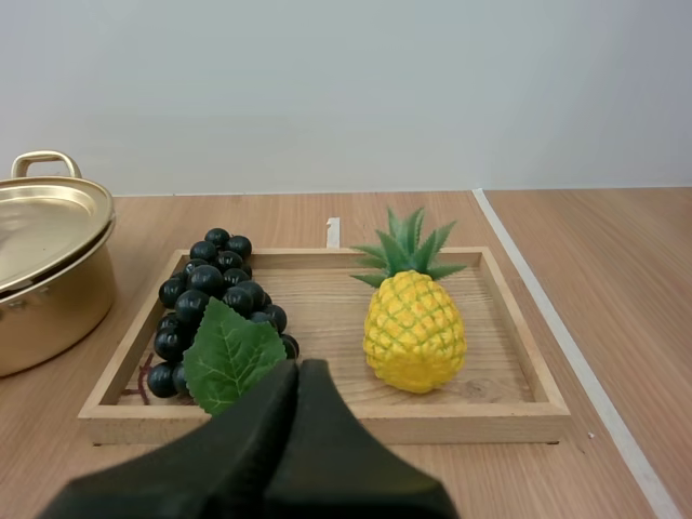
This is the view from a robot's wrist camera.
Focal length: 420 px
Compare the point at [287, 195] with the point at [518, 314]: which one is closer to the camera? The point at [518, 314].
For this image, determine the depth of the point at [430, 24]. About 15.3 inches.
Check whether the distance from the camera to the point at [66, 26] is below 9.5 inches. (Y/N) N.
